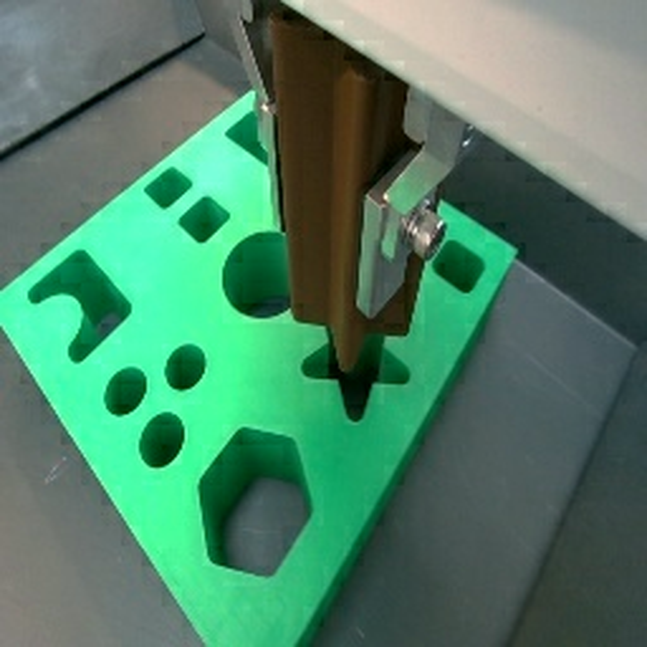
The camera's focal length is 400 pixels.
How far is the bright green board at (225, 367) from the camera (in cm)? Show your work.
Physical span ≈ 23.6 cm
Endpoints: (38, 263), (403, 466)
Apparent span = √((403 - 38)² + (466 - 263)²) = 418 px
Depth = focal length × physical span / apparent span = 400 × 23.6 / 418 = 22.6 cm
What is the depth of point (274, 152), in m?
0.135
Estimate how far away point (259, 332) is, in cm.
21.9
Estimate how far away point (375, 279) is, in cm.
12.9
